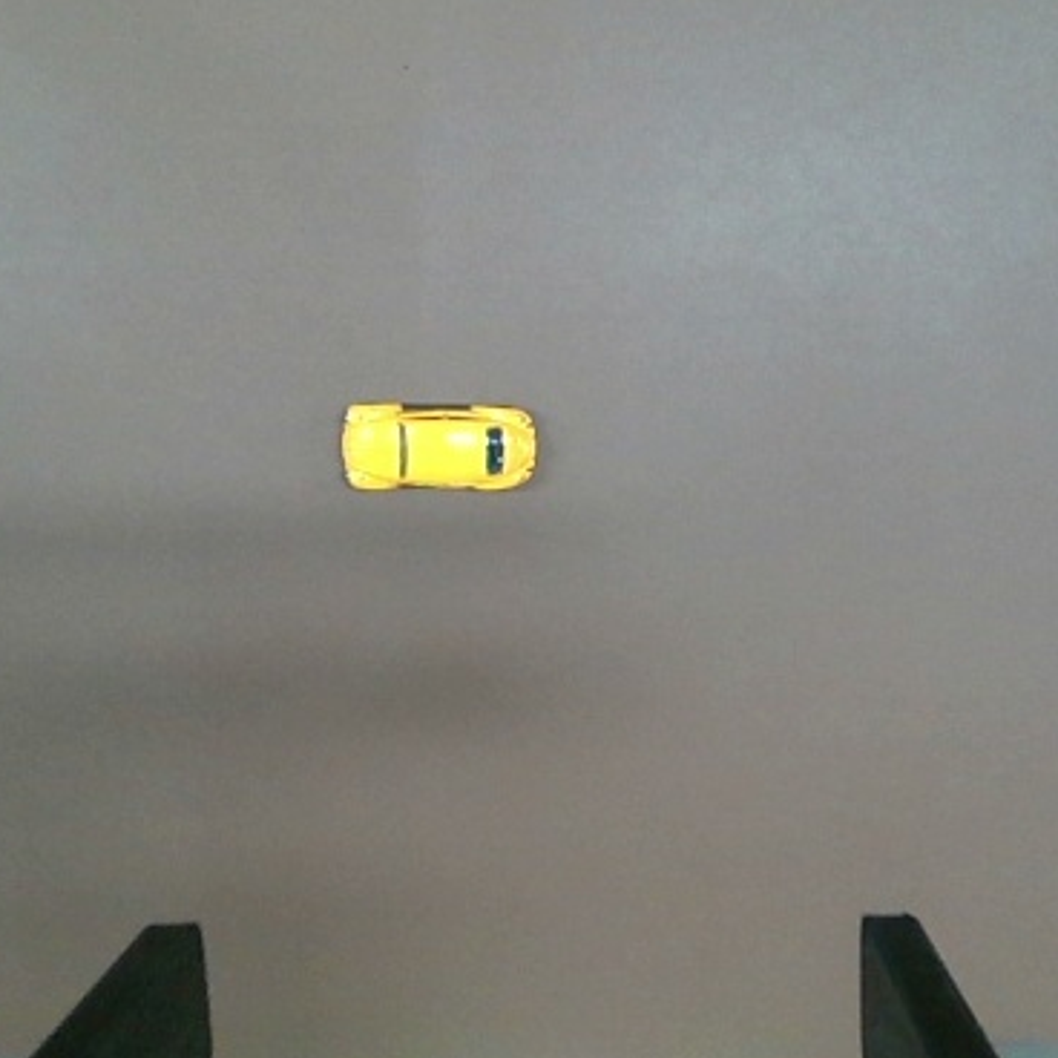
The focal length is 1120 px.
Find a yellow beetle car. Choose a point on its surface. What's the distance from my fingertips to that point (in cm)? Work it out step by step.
Where the fingertips would meet: at (537, 935), depth ≈ 16.4 cm
Yellow beetle car: at (395, 441), depth ≈ 58.5 cm
Forward = object depth − fingertip depth = 58.5 − 16.4 = 42.1 cm
Right of the fingertips ≈ -10.3 cm
Down from the fingertips ≈ -10.7 cm
Straight-line distance = √(forward² + right² + down²) = √(42.1² + (-10.3)² + (-10.7)²) = 44.6 cm
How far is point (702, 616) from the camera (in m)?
0.641
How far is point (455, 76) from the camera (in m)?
0.591
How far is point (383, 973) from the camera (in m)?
0.682
